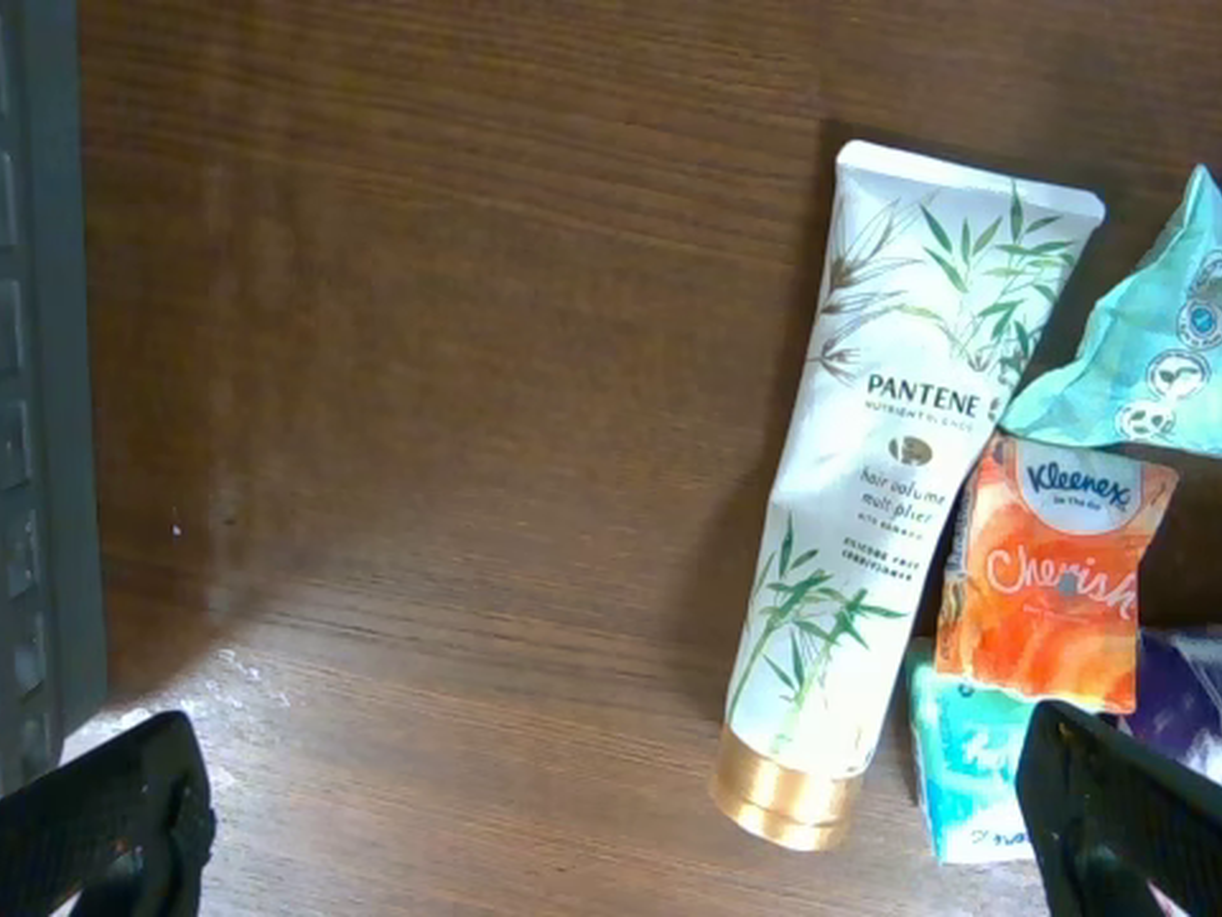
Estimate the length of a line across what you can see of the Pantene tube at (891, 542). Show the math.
True size ≈ 21.3 cm
Edges: (825, 846), (974, 170)
Size in the image = √((974 - 825)² + (846 - 170)²) = 692 px
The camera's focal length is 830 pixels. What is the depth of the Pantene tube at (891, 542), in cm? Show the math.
Distance = focal length × true size / size in the image = 830 × 21.3 / 692 = 25.5 cm
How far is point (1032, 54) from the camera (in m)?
0.24
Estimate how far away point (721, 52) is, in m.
0.25
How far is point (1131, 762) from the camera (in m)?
0.08
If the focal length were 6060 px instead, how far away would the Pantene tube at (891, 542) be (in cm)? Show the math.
Distance = focal length × true size / size in the image = 6060 × 21.3 / 692 = 186.5 cm
